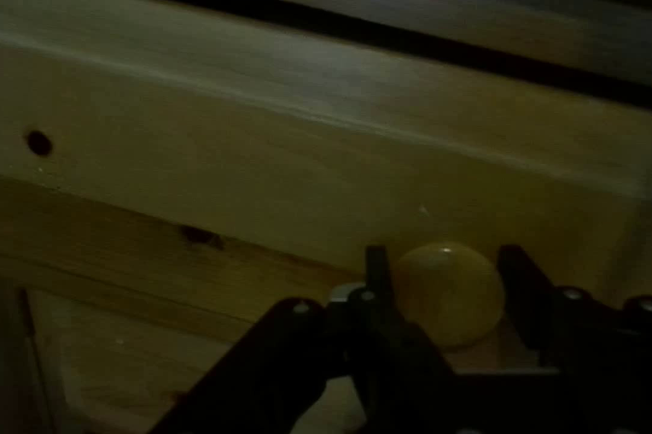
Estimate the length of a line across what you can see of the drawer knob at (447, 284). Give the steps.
Actual size ~ 4.1 cm
Opposite edges: (438, 242), (461, 345)
Apparent size = sqrt((461 - 438)**2 + (345 - 242)**2) = 106 px
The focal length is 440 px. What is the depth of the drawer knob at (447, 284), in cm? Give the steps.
Distance = focal length * actual size / apparent size = 440 * 4.1 / 106 = 17.0 cm
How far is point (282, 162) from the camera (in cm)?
16.9
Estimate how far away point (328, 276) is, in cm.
18.8
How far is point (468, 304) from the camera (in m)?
0.165
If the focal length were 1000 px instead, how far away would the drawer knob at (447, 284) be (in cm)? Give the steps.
Distance = focal length * actual size / apparent size = 1000 * 4.1 / 106 = 38.7 cm
